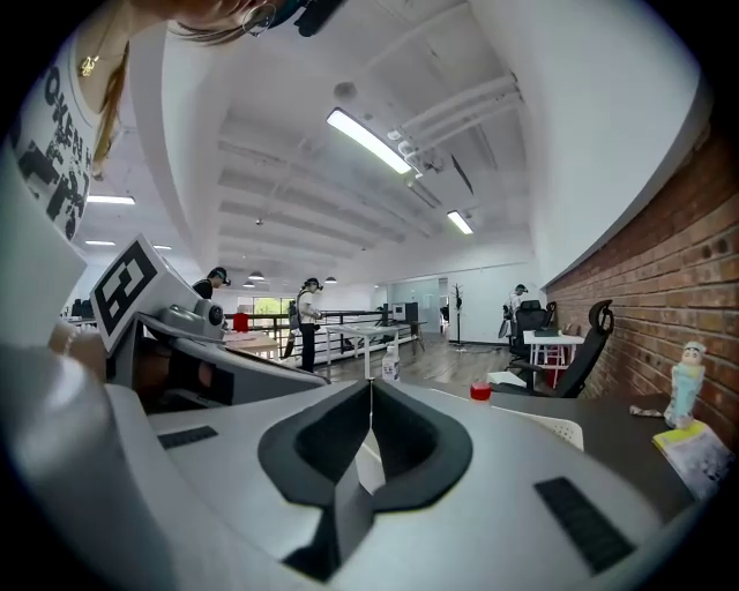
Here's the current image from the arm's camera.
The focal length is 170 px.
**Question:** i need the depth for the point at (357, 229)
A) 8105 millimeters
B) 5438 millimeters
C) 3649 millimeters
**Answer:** B) 5438 millimeters

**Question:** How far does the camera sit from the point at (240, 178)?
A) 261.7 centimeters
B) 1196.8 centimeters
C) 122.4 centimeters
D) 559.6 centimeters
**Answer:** A) 261.7 centimeters

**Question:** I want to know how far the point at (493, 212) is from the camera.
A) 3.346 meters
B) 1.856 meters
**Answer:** A) 3.346 meters

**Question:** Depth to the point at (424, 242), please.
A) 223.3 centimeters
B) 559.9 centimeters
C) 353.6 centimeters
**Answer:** B) 559.9 centimeters

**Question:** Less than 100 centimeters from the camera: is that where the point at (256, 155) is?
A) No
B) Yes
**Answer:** A) No

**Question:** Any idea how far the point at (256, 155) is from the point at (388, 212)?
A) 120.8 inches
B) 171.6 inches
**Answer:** A) 120.8 inches

